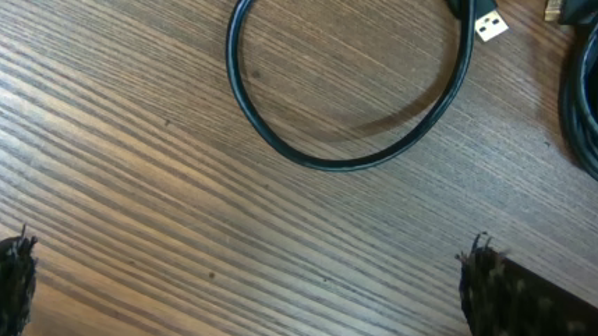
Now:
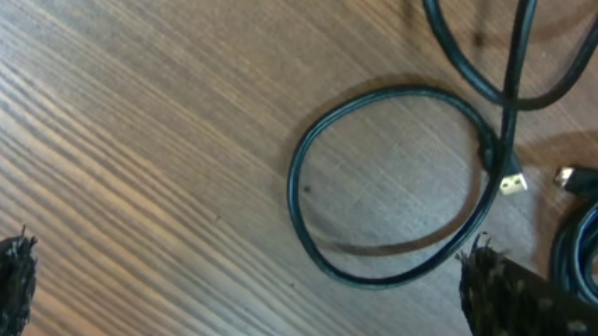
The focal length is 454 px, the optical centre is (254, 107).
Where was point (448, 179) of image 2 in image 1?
[415, 35]
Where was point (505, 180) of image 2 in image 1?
[480, 22]
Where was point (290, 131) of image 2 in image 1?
[219, 9]
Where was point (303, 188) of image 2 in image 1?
[250, 73]
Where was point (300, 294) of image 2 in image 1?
[278, 195]
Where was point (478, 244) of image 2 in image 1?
[469, 107]
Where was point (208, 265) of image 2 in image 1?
[170, 177]
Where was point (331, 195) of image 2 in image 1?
[284, 77]
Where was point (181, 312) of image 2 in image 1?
[156, 233]
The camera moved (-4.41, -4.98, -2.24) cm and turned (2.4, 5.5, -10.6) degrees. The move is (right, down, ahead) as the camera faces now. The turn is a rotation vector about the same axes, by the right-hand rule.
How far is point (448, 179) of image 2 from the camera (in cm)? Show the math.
Same point in image 1: (415, 35)
Lens distortion: small
Corrected for the turn = (415, 35) rotated by (-2.4, -5.5, 10.6) degrees = (375, 82)
Parallax in y = 82 - 179 = -97 px
Pixels from centre = 82 - 107 = -25 px
Depth = (focal length * move down - pixels from centre * move ahead) / parallax = (454 * (-4.98) - (-25) * (-2.24)) / (-97) = (-2260.92 - 56) / (-97) = -2316.92 / (-97) = 23.9 cm
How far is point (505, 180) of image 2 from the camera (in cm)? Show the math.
Same point in image 1: (480, 22)
Lens distortion: small
Corrected for the turn = (480, 22) rotated by (-2.4, -5.5, 10.6) degrees = (437, 82)
Parallax in y = 82 - 180 = -98 px
Pixels from centre = 82 - 107 = -25 px
Depth = (focal length * move down - pixels from centre * move ahead) / parallax = (454 * (-4.98) - (-25) * (-2.24)) / (-98) = (-2260.92 - 56) / (-98) = -2316.92 / (-98) = 23.6 cm
